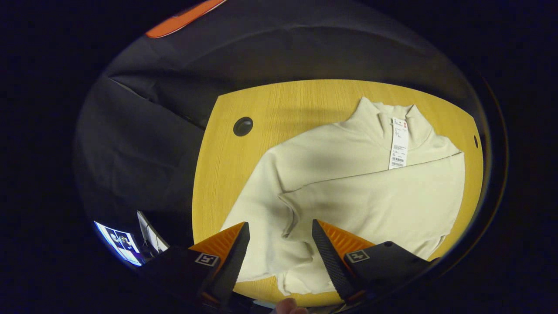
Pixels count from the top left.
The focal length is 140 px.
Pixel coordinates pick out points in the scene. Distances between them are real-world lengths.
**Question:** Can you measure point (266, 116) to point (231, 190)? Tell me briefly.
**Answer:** That's roughly 0.207 meters.

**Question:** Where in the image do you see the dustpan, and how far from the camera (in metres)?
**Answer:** I can't tell, because I don't see any dustpan.

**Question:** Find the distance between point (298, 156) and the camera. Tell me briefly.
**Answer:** About 0.243 meters from the camera.

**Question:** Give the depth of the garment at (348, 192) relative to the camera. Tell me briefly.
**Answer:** 0.202 meters, roughly.

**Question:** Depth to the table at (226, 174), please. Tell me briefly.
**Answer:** Somewhere near 0.300 meters.

